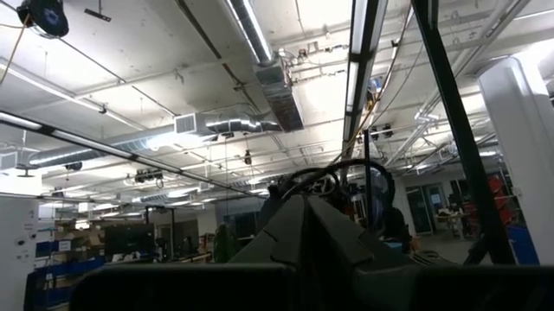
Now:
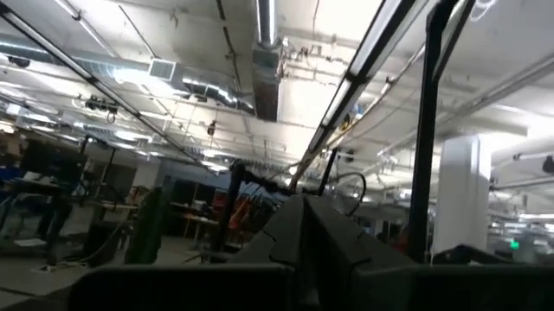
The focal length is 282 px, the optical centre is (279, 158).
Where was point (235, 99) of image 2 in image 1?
[257, 123]
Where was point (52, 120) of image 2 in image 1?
[114, 204]
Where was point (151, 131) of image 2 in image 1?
[197, 181]
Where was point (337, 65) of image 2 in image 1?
[338, 51]
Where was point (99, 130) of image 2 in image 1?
[154, 198]
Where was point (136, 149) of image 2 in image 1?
[189, 202]
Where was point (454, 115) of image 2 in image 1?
[478, 47]
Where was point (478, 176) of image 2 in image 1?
[533, 96]
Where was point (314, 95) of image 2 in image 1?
[328, 88]
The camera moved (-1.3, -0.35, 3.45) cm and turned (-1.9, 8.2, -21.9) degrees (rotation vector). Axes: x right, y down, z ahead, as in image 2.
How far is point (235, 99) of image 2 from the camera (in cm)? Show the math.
Same point in image 1: (257, 123)
Lens distortion: small
Without the rotation = (257, 123) rotated by (1.9, -8.2, 21.9) degrees = (233, 99)
Disparity in x = 233 - 235 = -2 px, too small to triangulate
Depth: about 353.2 cm
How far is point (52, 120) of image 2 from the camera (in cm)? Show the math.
Same point in image 1: (114, 204)
Lens distortion: small
Without the rotation = (114, 204) rotated by (1.9, -8.2, 21.9) degrees = (51, 119)
Disparity in x = 51 - 52 = -1 px, too small to triangulate
Depth: about 471.3 cm
